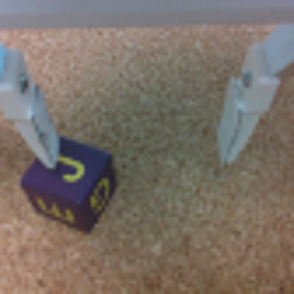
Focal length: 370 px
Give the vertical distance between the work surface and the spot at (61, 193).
0.035 m
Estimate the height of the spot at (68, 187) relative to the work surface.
0.035 m
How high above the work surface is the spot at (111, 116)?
0.000 m
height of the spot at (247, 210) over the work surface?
0.000 m
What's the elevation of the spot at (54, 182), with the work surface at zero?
0.035 m
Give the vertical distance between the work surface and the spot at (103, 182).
0.024 m
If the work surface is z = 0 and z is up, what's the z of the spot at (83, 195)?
0.035 m
